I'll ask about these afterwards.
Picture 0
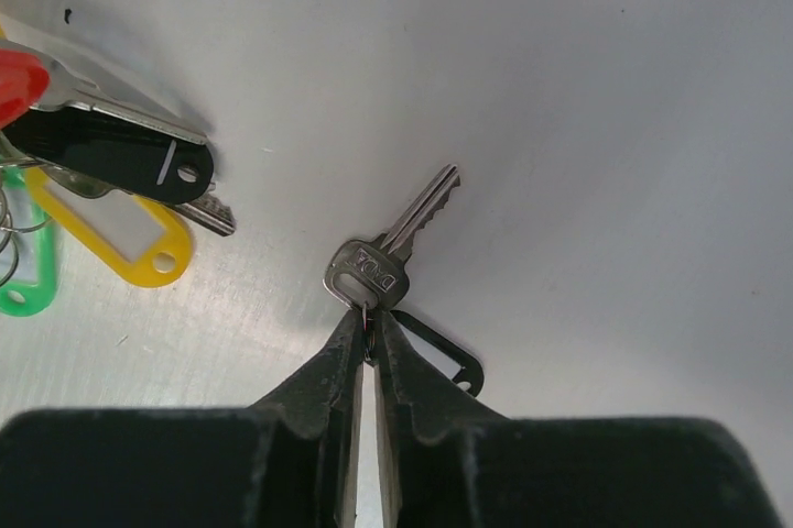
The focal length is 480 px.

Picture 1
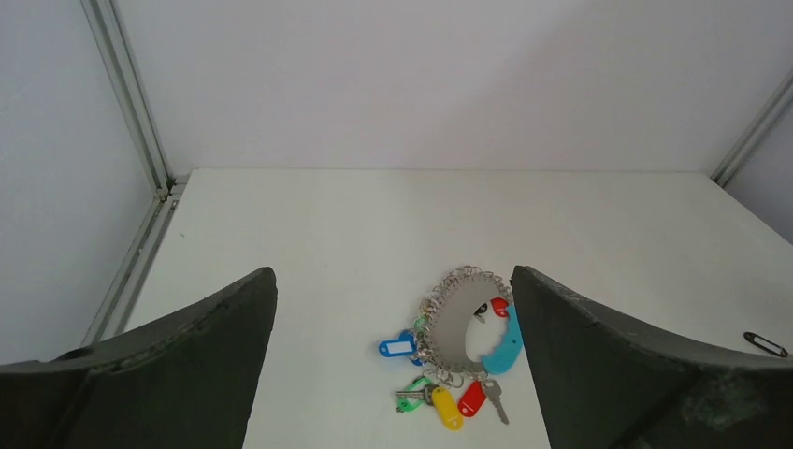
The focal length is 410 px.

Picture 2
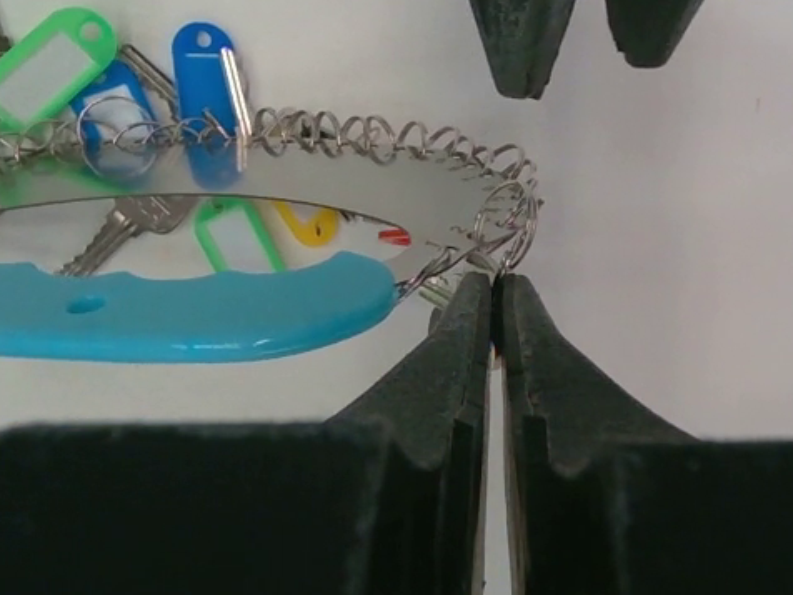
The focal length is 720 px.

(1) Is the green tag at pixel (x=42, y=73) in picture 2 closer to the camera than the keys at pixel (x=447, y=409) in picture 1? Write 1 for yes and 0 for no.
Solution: 1
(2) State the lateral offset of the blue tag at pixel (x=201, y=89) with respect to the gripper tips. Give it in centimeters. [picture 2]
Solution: 10.7 to the left
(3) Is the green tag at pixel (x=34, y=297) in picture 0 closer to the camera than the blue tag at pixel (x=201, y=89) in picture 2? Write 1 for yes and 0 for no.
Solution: 1
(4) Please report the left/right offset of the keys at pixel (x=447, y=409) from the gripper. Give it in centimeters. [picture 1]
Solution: 5.5 to the right
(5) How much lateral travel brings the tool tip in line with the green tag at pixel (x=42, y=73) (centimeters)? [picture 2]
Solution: 14.4 to the left
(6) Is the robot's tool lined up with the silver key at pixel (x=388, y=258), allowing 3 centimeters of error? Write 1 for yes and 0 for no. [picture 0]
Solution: 1
